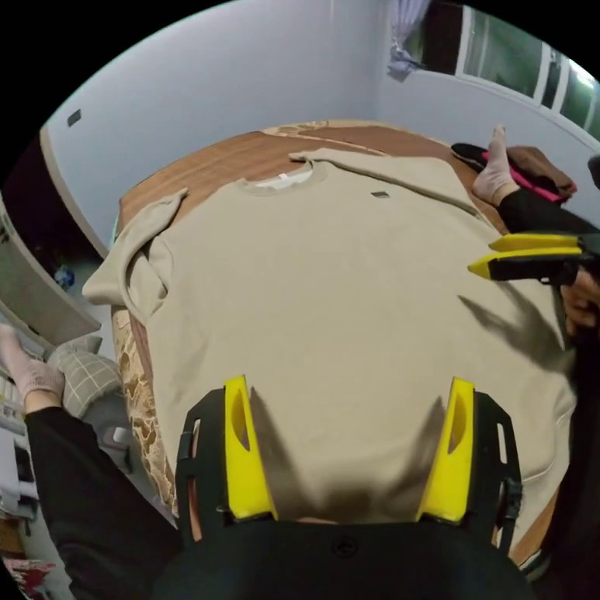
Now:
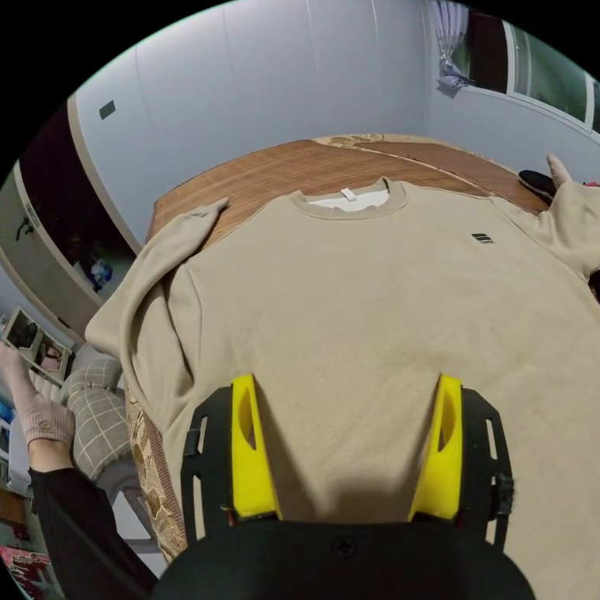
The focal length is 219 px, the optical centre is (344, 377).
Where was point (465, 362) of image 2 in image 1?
[344, 260]
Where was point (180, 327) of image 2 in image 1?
[160, 270]
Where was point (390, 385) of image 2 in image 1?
[291, 275]
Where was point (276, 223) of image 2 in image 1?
[225, 202]
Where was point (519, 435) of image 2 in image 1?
[387, 297]
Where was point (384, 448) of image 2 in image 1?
[285, 305]
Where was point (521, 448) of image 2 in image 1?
[389, 304]
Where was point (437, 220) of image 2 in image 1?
[346, 186]
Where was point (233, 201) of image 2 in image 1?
[191, 190]
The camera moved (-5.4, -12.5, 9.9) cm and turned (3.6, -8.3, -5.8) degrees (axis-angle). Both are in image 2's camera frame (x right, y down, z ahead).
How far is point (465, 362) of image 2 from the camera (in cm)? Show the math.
Match in image 1: (344, 260)
Lens distortion: too large to triangulate
Depth ≈ 18.0 cm
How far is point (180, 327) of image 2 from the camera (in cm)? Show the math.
Match in image 1: (160, 270)
Lens distortion: too large to triangulate
Depth ≈ 20.2 cm
